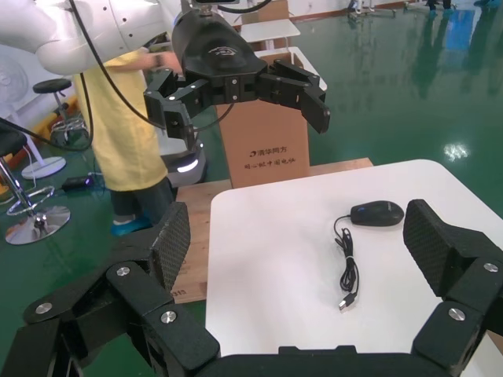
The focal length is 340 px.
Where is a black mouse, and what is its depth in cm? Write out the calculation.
Pixel: (378, 214)
Endpoints: (376, 201), (376, 226)
Size in the image = 226 - 201 = 25 px
Real size: about 5.4 cm
Distance = focal length * real size / size in the image = 340 * 5.4 / 25 = 73.4 cm
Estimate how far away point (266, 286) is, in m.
0.610
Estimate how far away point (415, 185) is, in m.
0.819
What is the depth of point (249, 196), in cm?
84.1
